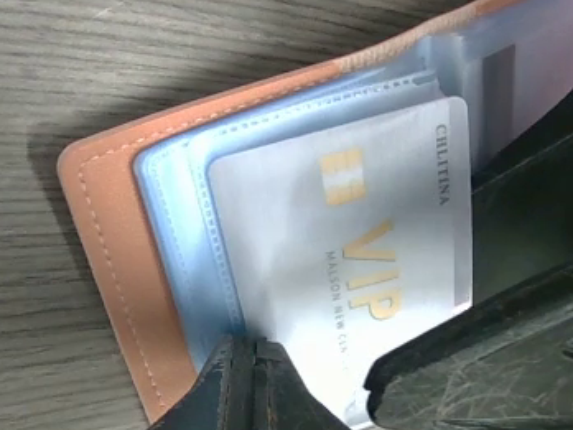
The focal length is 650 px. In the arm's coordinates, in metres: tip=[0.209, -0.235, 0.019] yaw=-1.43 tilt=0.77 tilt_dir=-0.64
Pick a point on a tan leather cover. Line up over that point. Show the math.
Tan leather cover: at (96, 175)
Where the gripper would land: (250, 353)
Error right in the picture ≈ -0.031 m
Error up in the picture ≈ 0.044 m
Picture right, in the arm's axes = (cos(yaw), sin(yaw)) = (cos(-1.43), sin(-1.43)) = (0.140, -0.990)
Picture up, in the arm's axes = (-sin(yaw), cos(yaw)) = (0.990, 0.140)
Move = error right · picture right + error up · picture up = -0.031 · (0.140, -0.990) + 0.044 · (0.990, 0.140) = (0.039, 0.037) m
New position = tip + move = (0.209, -0.235) + (0.039, 0.037) = (0.248, -0.198) m
Length of the move = √(0.039² + 0.037²) = 0.054 m
Already lined up (within 0.02 m)? 0.054 ≥ 0.02, so no
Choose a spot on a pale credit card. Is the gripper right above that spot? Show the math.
Pale credit card: at (346, 221)
Where the gripper would land: (250, 353)
Error right in the picture ≈ 0.018 m
Error up in the picture ≈ 0.031 m
Picture right, in the arm's axes = (cos(yaw), sin(yaw)) = (cos(-1.43), sin(-1.43)) = (0.140, -0.990)
Picture up, in the arm's axes = (-sin(yaw), cos(yaw)) = (0.990, 0.140)
Move = error right · picture right + error up · picture up = 0.018 · (0.140, -0.990) + 0.031 · (0.990, 0.140) = (0.033, -0.013) m
New position = tip + move = (0.209, -0.235) + (0.033, -0.013) = (0.242, -0.248) m
Length of the move = √(0.033² + (-0.013)²) = 0.035 m
Lined up (within 0.02 m)? 0.035 ≥ 0.02, so no
